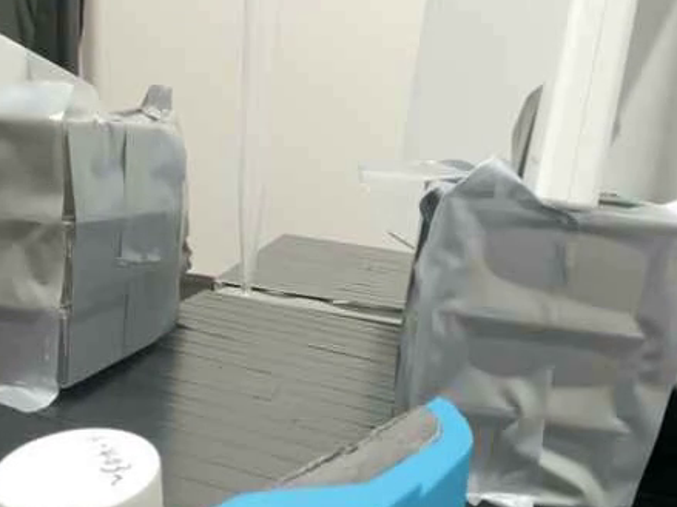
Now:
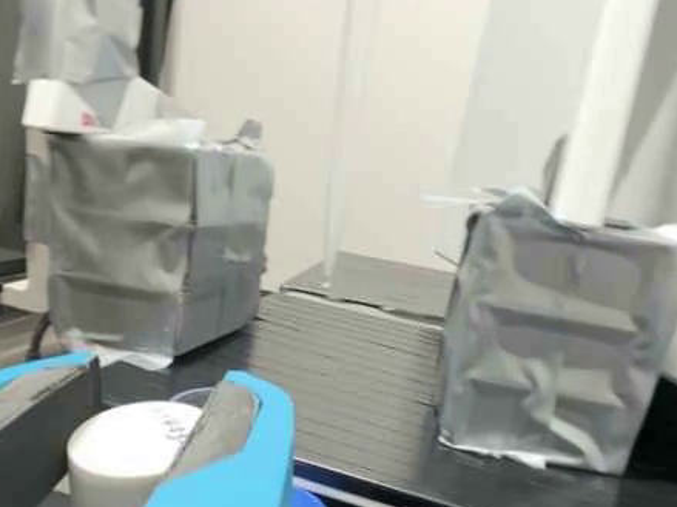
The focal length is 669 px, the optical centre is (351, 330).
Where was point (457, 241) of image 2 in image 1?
[413, 221]
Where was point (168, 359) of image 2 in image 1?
[53, 395]
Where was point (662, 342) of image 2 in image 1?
[676, 351]
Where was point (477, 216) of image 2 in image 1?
[435, 196]
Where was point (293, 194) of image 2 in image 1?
[236, 172]
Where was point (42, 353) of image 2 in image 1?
out of view
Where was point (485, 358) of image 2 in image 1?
[453, 380]
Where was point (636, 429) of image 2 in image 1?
[645, 458]
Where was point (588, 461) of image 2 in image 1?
[587, 501]
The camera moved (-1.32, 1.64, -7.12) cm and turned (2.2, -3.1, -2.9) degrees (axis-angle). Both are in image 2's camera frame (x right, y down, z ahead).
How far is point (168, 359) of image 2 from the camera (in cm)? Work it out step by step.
In image 1: (53, 395)
Lens distortion: small
Without the rotation = (53, 395) rotated by (-2.2, 3.1, 2.9) degrees = (91, 405)
Shift in x = 91 - 168 = -77 px
Pixels from centre = 91 - 351 = -260 px
Depth = (focal length * move right - pixels from centre * move ahead) / shift = (669 * (-1.32) - (-260) * (-7.12)) / (-77) = (-883.08 - 1851.2) / (-77) = -2734.28 / (-77) = 35.5 cm
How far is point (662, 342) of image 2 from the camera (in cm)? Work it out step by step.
In image 1: (676, 351)
Lens distortion: small
Without the rotation = (676, 351) rotated by (-2.2, 3.1, 2.9) degrees = (721, 396)
Shift in x = 721 - 662 = 59 px
Pixels from centre = 721 - 351 = 370 px
Depth = (focal length * move right - pixels from centre * move ahead) / shift = (669 * (-1.32) - 370 * (-7.12)) / 59 = (-883.08 - (-2634.4)) / 59 = 1751.32 / 59 = 29.7 cm
